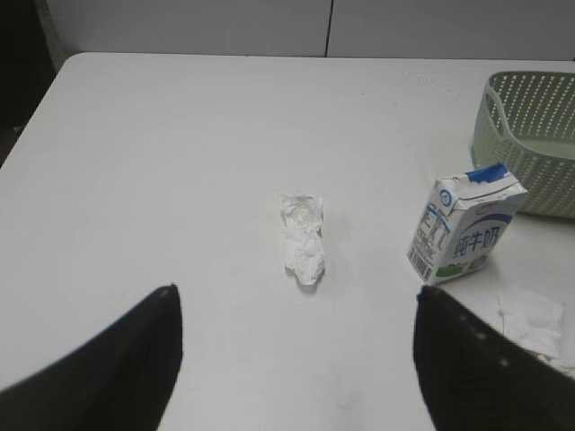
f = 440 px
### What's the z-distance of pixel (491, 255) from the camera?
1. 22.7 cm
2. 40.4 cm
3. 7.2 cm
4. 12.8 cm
2. 40.4 cm

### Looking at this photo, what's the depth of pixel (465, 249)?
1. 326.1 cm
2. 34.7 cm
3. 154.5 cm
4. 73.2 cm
2. 34.7 cm

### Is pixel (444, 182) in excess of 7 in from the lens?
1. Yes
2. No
1. Yes

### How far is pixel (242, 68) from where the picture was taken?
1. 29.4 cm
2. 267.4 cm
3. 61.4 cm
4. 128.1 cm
3. 61.4 cm

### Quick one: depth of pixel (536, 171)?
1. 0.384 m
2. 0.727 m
1. 0.384 m

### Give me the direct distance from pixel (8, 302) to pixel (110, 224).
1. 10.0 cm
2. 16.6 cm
1. 10.0 cm

